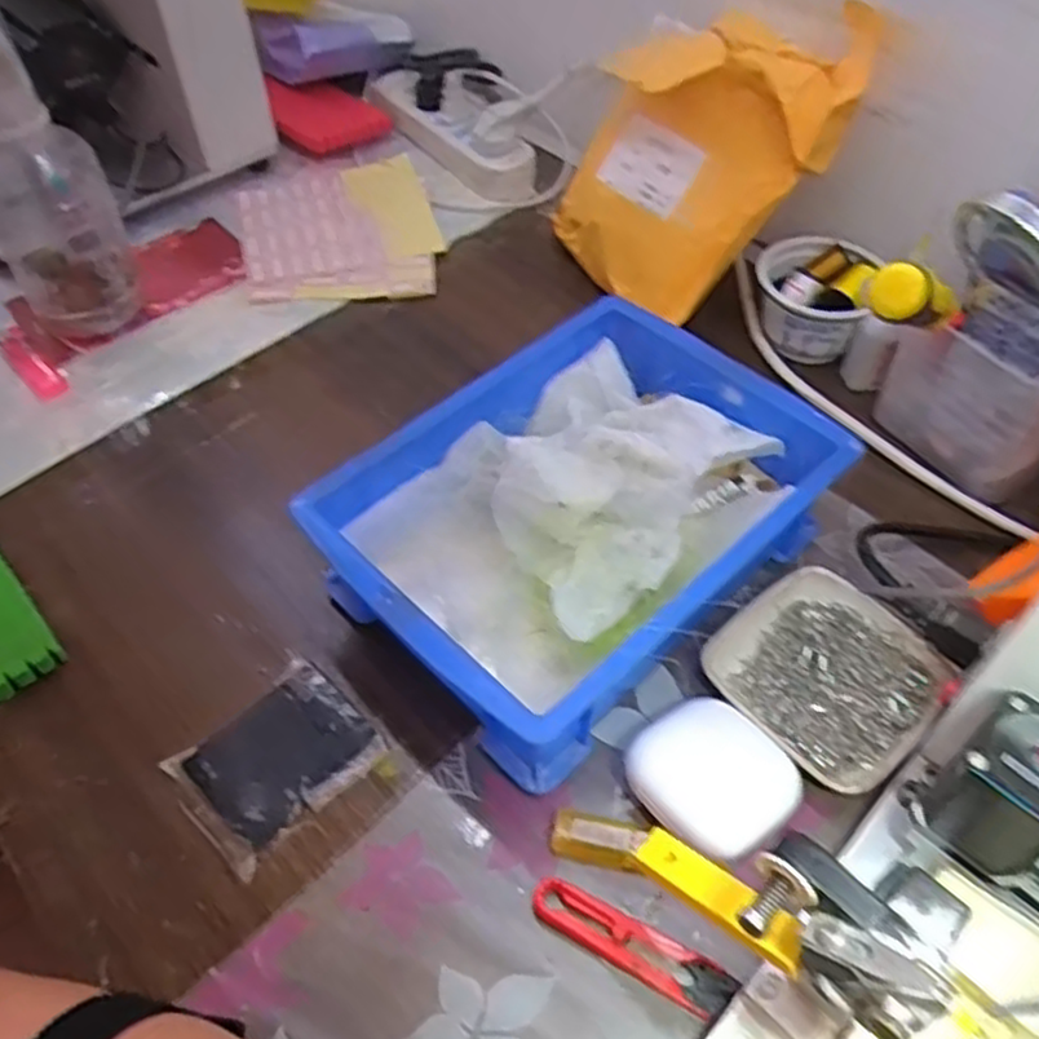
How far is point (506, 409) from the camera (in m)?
0.432
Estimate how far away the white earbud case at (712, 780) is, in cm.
39.6
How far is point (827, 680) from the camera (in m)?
0.424
